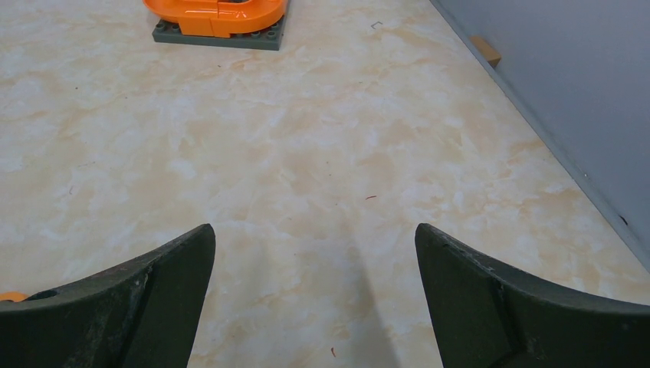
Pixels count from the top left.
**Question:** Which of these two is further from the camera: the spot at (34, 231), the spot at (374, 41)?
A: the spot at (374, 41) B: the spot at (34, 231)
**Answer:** A: the spot at (374, 41)

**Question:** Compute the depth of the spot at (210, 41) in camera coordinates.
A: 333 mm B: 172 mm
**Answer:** A: 333 mm

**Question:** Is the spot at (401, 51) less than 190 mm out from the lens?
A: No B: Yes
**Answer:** A: No

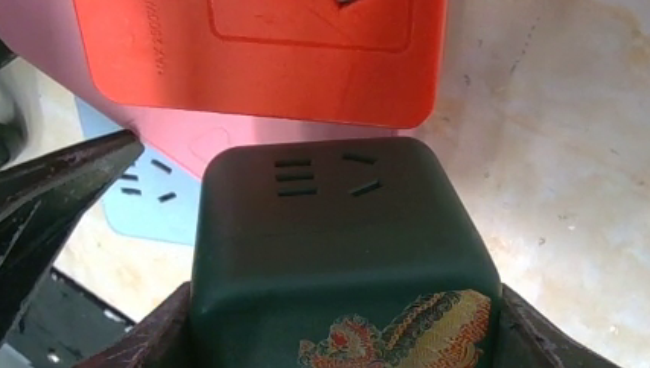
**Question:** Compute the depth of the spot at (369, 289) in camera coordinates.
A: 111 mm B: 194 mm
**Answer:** A: 111 mm

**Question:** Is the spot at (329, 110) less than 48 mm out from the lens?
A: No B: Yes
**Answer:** A: No

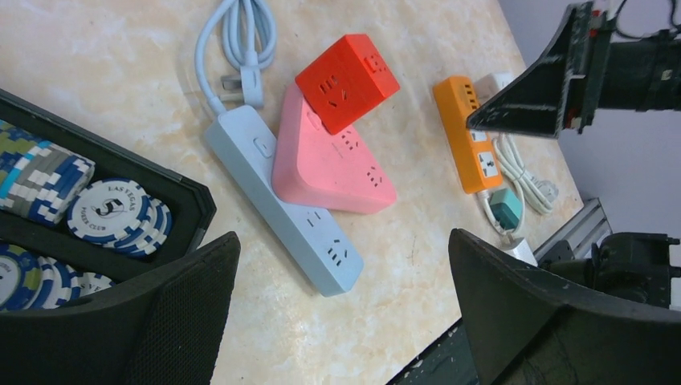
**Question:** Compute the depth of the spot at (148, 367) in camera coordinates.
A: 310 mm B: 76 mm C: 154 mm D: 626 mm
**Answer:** B: 76 mm

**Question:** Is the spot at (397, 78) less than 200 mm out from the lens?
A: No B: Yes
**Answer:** A: No

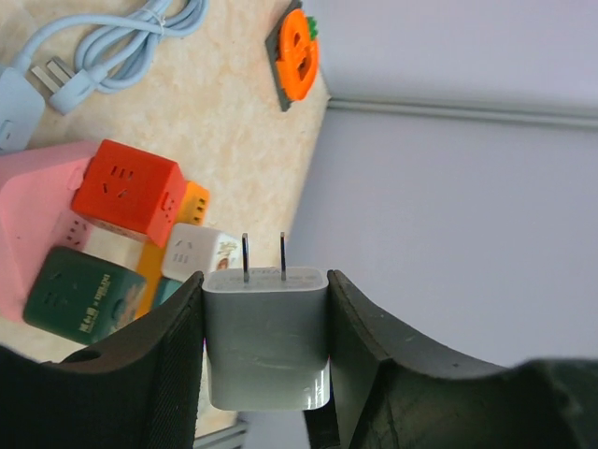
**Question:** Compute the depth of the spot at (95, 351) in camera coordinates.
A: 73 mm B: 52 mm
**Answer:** A: 73 mm

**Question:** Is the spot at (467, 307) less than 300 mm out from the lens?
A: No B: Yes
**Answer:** A: No

